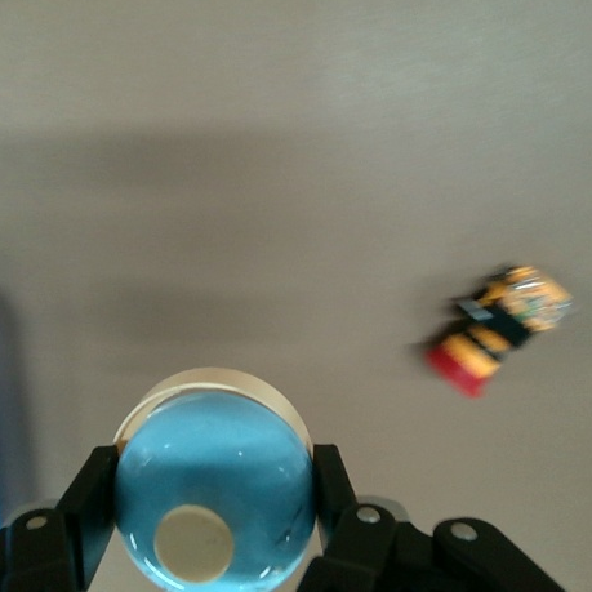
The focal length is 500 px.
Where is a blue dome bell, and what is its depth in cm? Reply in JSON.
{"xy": [212, 483], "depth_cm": 12.4}
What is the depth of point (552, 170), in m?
0.271
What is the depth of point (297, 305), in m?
0.308
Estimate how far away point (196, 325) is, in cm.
31.9
